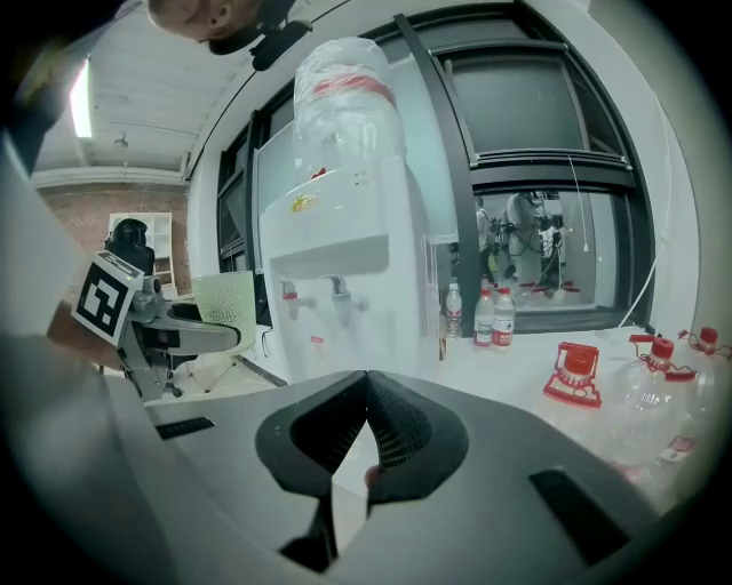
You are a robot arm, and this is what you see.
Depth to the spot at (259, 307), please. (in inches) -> 43.9 in.
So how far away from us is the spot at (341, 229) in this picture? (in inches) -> 8.6 in.
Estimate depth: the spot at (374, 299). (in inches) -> 9.8 in.
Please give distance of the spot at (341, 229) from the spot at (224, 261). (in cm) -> 250.1 cm.
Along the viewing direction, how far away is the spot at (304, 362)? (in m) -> 0.347 m.
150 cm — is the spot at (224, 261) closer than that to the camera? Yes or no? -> No.
